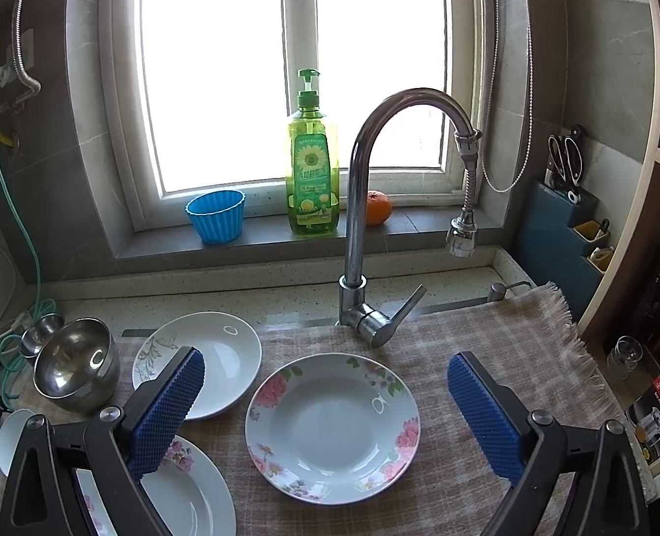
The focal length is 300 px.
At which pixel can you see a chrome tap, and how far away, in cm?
[358, 229], 34.9 cm

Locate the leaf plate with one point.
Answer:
(210, 362)

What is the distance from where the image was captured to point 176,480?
0.221m

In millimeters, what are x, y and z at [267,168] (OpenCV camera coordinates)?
(-129, -205, 594)

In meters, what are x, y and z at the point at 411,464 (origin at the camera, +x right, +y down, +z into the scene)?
(0.088, 0.208, 0.264)

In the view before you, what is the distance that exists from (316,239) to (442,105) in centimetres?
31.2

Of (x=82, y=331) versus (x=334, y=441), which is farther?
(x=82, y=331)

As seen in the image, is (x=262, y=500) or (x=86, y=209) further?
(x=86, y=209)

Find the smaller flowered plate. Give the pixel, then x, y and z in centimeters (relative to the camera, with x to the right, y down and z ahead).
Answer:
[333,427], at (0.4, 17.6, 30.4)

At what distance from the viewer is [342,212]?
1.912 ft

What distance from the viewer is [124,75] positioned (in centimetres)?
39.5

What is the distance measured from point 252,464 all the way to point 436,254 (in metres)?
0.476

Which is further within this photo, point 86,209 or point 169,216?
point 169,216

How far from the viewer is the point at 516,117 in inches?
17.64

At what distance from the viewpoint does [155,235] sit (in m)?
0.560

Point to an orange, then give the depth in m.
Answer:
(378, 208), 0.535 m

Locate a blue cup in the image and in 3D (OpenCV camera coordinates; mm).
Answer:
(217, 215), at (-188, -89, 480)

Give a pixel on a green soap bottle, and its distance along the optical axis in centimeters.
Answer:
(313, 171), 46.7 centimeters

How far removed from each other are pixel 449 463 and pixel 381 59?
0.680 m

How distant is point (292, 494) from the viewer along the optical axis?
0.214 m

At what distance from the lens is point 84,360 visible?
309 mm

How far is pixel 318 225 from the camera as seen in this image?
530mm

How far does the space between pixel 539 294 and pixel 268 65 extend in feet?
2.099
